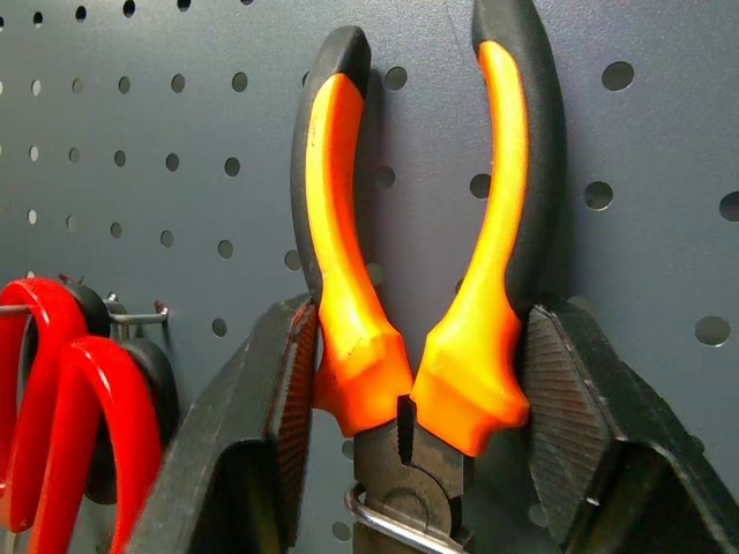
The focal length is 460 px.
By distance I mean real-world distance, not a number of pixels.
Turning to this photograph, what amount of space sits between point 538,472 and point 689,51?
0.280 ft

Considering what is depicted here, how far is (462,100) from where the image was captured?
0.346ft

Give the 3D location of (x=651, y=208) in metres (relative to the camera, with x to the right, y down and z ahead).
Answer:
(0.059, -0.014, 0.093)

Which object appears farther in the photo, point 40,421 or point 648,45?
point 40,421

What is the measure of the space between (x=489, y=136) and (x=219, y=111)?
0.078 m

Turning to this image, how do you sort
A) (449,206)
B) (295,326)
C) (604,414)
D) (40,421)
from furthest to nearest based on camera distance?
(40,421)
(449,206)
(295,326)
(604,414)

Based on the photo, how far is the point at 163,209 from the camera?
0.145 meters

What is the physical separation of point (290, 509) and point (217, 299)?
82 millimetres

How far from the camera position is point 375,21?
0.366 feet

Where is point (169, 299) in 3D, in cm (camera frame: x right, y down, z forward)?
(-6.3, 0.8, 14.8)

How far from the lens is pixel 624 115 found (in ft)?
0.305

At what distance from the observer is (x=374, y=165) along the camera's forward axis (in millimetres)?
115

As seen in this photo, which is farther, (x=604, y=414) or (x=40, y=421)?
(x=40, y=421)

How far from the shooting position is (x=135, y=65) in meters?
0.145

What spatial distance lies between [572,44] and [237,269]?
0.336ft

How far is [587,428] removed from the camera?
6.4cm

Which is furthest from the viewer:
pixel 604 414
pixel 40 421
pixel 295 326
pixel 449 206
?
pixel 40 421

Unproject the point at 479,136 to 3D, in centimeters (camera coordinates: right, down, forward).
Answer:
(2.7, -3.2, 10.5)

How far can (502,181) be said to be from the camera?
81 millimetres

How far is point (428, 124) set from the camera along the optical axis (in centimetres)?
10.9

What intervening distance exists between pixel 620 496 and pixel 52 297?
15.0cm

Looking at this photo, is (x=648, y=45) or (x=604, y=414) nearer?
(x=604, y=414)
